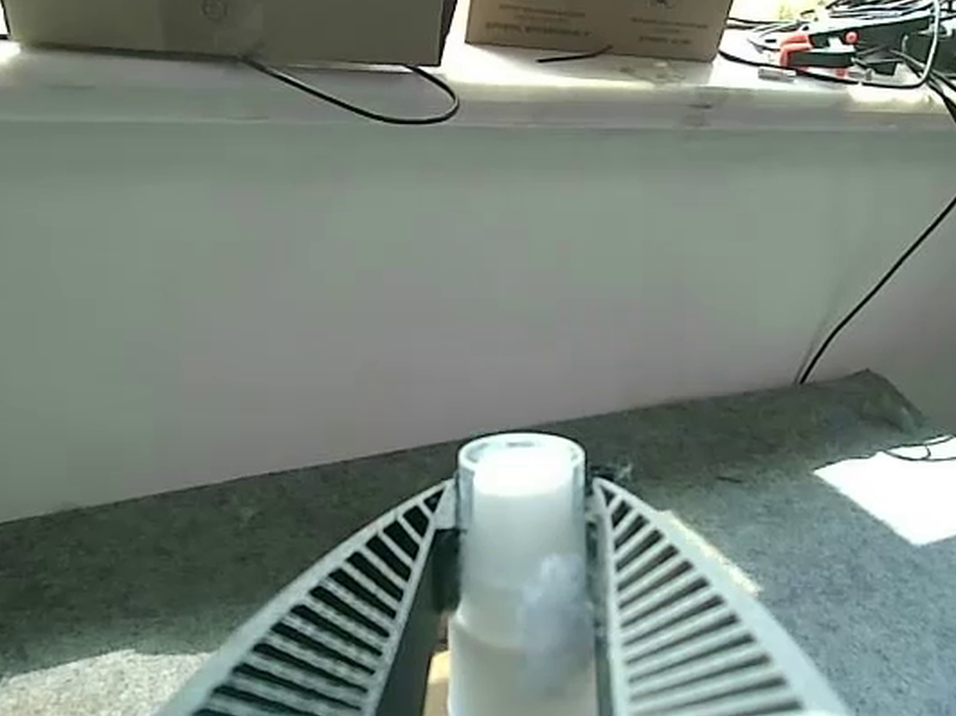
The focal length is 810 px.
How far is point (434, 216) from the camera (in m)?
0.48
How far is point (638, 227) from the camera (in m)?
0.56
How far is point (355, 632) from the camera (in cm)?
10.0
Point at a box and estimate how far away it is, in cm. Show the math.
Pixel: (279, 8)
Endpoints: (4, 8), (450, 8)
Span in pixels = 450 - 4 = 446 px
Physical span ≈ 17.9 cm
Depth = focal length * physical span / span in pixels = 810 * 17.9 / 446 = 32.5 cm
